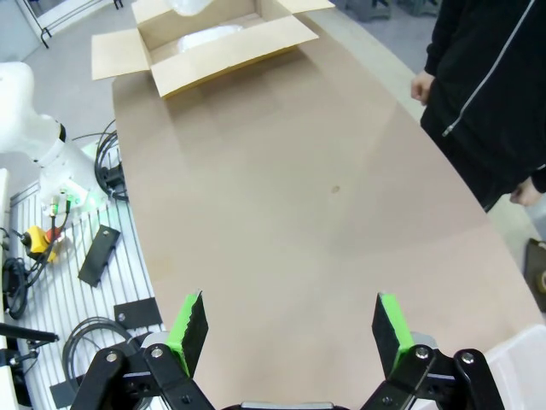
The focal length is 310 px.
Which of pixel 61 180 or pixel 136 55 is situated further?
pixel 61 180

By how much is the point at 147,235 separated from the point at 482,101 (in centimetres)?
69.9

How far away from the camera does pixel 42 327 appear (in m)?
0.60

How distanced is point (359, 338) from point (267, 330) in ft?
0.46

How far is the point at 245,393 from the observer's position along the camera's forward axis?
0.40m

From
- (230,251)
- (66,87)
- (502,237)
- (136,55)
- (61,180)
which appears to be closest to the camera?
(230,251)

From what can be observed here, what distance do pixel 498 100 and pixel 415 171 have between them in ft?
0.76

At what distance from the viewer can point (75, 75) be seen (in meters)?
2.24

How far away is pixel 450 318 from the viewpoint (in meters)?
0.42

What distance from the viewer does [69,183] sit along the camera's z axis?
661mm

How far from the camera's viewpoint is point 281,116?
61.3cm

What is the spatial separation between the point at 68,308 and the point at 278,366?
55.0 centimetres

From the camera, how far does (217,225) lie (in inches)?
20.50

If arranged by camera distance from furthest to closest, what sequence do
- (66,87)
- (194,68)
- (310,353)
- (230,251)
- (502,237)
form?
1. (66,87)
2. (502,237)
3. (194,68)
4. (230,251)
5. (310,353)

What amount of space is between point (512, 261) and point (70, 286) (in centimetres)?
97.5

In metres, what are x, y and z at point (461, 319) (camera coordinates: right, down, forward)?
(0.305, 0.175, 0.414)

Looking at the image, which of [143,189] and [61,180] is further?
[61,180]

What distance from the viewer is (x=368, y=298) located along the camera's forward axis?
44.8cm

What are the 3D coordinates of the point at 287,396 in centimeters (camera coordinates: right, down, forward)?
(2.2, 27.0, 39.5)

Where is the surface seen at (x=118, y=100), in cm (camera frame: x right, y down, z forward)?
(-40.1, -28.8, 69.3)

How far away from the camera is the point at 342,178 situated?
54.0 cm

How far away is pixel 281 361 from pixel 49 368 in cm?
60.4

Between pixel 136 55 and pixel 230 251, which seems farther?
pixel 136 55
